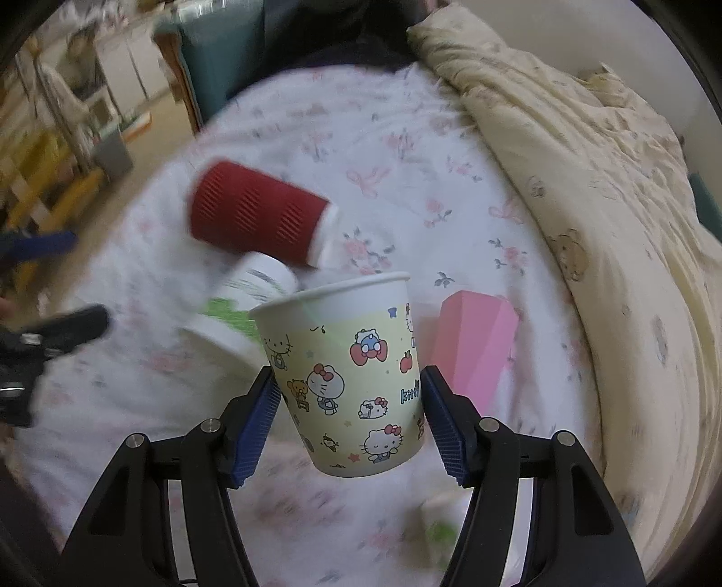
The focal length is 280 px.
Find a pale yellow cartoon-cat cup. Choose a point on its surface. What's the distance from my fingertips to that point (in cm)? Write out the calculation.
Where the fingertips would meet: at (351, 377), depth ≈ 12.9 cm
Pale yellow cartoon-cat cup: at (339, 345), depth ≈ 8.7 cm
Ahead = object depth - fingertip depth = 8.7 - 12.9 = -4.2 cm
Right of the fingertips ≈ -0.4 cm
Down from the fingertips ≈ -2.2 cm
Distance = √(ahead² + right² + down²) = √((-4.2)² + (-0.4)² + (-2.2)²) = 4.8 cm
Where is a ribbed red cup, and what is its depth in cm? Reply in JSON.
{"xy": [242, 211], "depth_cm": 20.3}
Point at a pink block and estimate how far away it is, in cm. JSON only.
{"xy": [477, 324], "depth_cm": 18.4}
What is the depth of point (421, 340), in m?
0.234
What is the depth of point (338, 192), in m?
0.291
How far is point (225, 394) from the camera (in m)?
0.204
